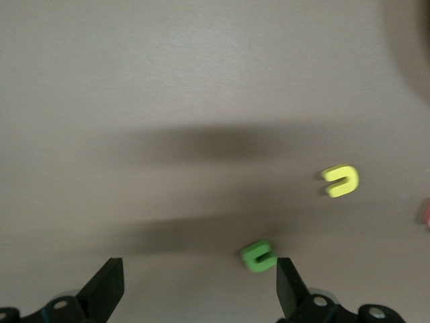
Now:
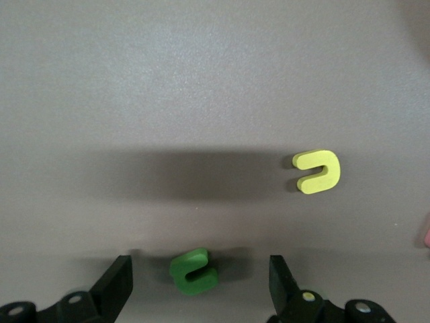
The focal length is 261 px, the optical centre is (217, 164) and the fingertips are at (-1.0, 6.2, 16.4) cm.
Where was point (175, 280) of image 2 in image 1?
[248, 262]
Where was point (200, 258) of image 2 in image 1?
[265, 247]
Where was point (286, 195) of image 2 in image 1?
[318, 198]
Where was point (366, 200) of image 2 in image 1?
[377, 196]
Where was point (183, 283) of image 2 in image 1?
[253, 264]
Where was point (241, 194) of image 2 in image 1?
[286, 200]
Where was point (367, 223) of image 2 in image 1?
[379, 211]
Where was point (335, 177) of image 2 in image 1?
[354, 184]
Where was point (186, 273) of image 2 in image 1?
[255, 257]
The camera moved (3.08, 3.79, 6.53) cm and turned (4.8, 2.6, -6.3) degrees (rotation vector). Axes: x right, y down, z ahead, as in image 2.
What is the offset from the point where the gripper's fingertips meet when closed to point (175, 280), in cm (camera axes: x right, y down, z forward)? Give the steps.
In image 1: (248, 262)
Lens distortion: small
Corrected for the turn = (248, 262) rotated by (-4.8, -2.6, 6.3) degrees = (224, 290)
Shift in x = 224 - 175 = 49 px
Pixels from centre = 224 - 217 = 7 px
Depth = (focal length * move right - pixels from centre * move ahead) / shift = (261 * 3.08 - 7 * 6.53) / 49 = (803.88 - 45.71) / 49 = 758.17 / 49 = 15.5 cm
Right of the camera = (x - centre x) * depth / focal length = (175 - 217) * 15.5 / 261 = -2.5 cm
Down from the camera = (y - centre y) * depth / focal length = (280 - 164) * 15.5 / 261 = 6.9 cm
From the fingertips = (right, down, depth) - fingertips = (-2.5, 6.9, 15.5) - (-1.0, 6.2, 16.4) = (-1.5, 0.7, -0.9) cm
Between the fingers? yes
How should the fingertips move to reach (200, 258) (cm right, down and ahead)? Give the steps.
In image 1: (265, 247)
Lens distortion: small
Corrected for the turn = (265, 247) rotated by (-4.8, -2.6, 6.3) degrees = (243, 275)
Shift in x = 243 - 200 = 43 px
Pixels from centre = 243 - 217 = 26 px
Depth = (focal length * move right - pixels from centre * move ahead) / shift = (261 * 3.08 - 26 * 6.53) / 43 = (803.88 - 169.78) / 43 = 634.1 / 43 = 14.7 cm
Right of the camera = (x - centre x) * depth / focal length = (200 - 217) * 14.7 / 261 = -1.0 cm
Down from the camera = (y - centre y) * depth / focal length = (258 - 164) * 14.7 / 261 = 5.3 cm
From the fingertips = (right, down, depth) - fingertips = (-1.0, 5.3, 14.7) - (-1.0, 6.2, 16.4) = (0.0, -0.9, -1.7) cm
Between the fingers? maybe
